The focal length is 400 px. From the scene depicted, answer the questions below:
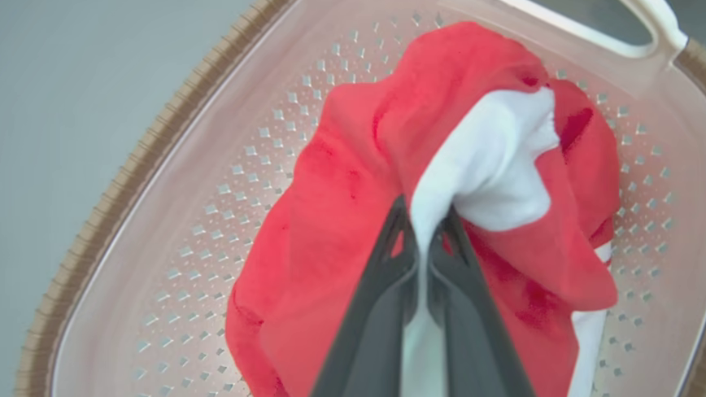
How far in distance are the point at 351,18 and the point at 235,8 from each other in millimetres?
205

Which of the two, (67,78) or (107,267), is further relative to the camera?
(67,78)

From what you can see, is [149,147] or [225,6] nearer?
[149,147]

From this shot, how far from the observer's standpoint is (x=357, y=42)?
22.9 centimetres

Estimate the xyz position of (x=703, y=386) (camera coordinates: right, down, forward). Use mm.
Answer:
(126, 68, 126)

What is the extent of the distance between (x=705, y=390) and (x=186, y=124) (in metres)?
0.230

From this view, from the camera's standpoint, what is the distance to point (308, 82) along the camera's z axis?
0.230 metres

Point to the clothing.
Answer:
[329,246]

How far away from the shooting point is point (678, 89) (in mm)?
157

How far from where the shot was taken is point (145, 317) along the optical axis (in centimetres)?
20.9

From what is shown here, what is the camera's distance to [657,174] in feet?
0.620

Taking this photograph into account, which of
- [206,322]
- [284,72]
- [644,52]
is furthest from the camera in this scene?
[206,322]

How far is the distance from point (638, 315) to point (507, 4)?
0.548ft

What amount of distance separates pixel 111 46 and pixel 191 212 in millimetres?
277

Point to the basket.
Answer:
[159,125]

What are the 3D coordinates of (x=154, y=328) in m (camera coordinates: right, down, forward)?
(-0.098, 0.065, 0.215)

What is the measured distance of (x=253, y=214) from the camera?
0.247m

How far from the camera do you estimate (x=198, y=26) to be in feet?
1.240

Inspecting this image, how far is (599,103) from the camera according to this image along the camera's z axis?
0.200 meters
